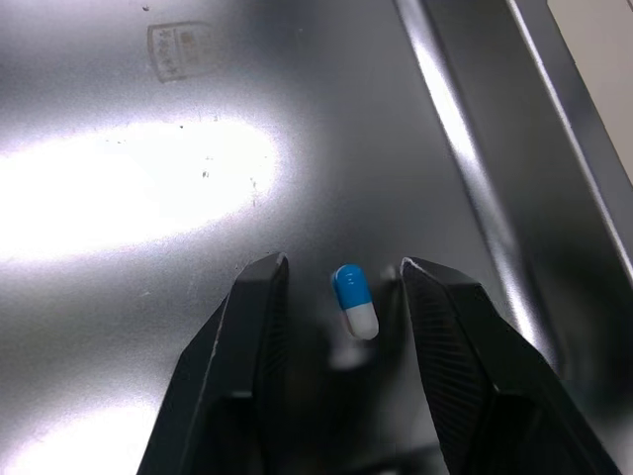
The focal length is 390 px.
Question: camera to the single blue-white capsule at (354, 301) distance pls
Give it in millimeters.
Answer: approximately 101 millimeters

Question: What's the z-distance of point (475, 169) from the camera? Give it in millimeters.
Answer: approximately 114 millimeters

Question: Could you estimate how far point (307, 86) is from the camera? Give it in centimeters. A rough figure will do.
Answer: approximately 12 centimeters

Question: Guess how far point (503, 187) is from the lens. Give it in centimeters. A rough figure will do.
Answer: approximately 11 centimeters

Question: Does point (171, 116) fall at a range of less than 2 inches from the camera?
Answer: no

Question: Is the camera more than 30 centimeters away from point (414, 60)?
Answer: no

